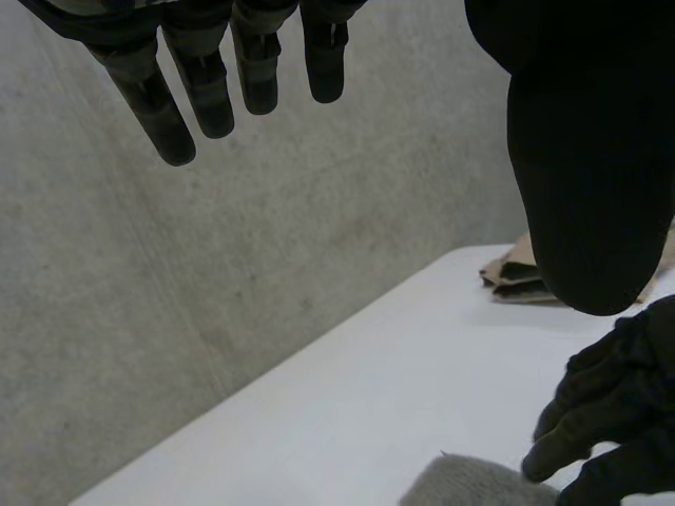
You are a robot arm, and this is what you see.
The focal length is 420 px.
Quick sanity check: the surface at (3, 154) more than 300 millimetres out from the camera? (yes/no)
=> Yes.
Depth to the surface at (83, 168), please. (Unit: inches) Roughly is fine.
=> Close to 24 inches.
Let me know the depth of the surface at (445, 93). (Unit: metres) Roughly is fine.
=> Its depth is about 1.05 metres.
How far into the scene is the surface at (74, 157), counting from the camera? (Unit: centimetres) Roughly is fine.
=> Maybe 60 centimetres.
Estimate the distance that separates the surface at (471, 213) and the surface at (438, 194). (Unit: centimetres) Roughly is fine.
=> Straight line: 13 centimetres.
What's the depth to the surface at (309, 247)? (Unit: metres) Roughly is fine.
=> 0.82 metres.
